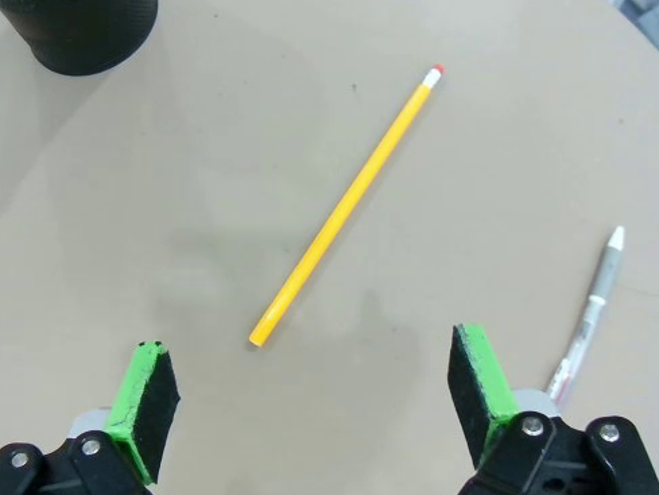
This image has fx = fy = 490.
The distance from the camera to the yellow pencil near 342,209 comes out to 25cm.
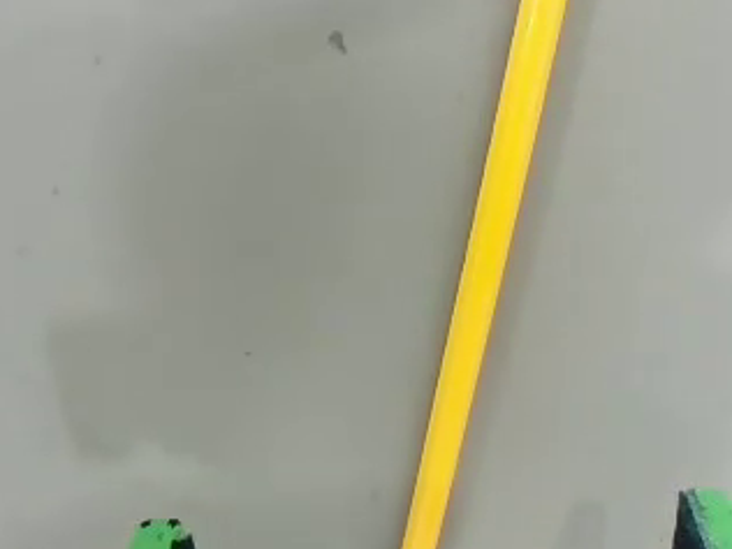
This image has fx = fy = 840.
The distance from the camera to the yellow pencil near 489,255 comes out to 15cm.
